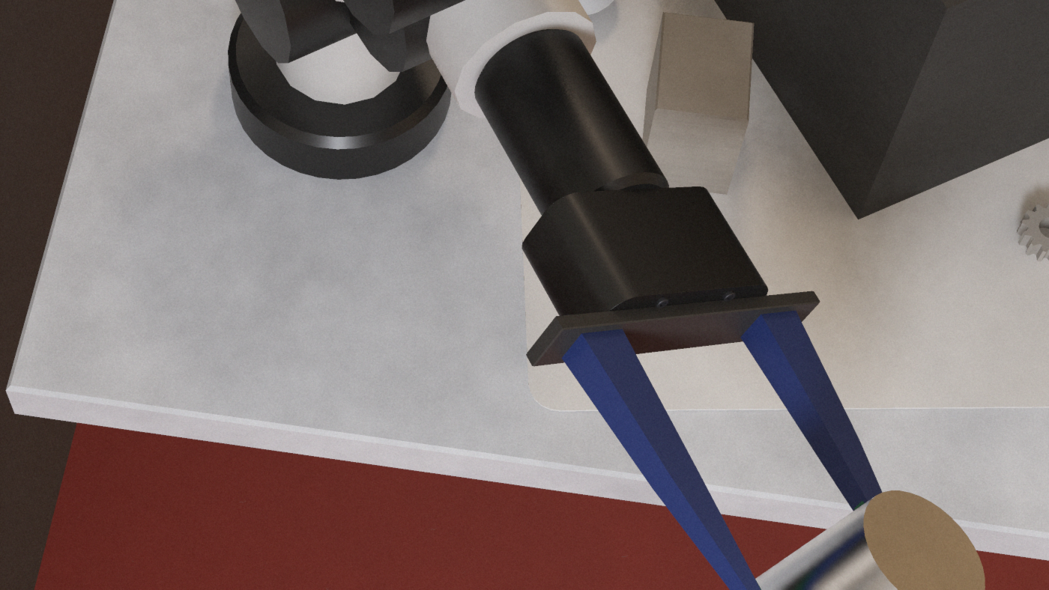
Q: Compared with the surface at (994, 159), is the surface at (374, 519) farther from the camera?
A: yes
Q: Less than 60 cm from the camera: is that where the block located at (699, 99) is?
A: no
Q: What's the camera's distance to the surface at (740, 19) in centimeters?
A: 98.6 cm
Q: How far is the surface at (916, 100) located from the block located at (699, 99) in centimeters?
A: 9.7 cm
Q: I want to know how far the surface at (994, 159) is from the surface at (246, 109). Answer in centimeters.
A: 36.1 cm
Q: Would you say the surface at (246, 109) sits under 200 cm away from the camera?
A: yes
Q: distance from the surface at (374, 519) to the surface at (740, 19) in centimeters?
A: 75.4 cm
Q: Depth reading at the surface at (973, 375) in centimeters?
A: 91.6 cm
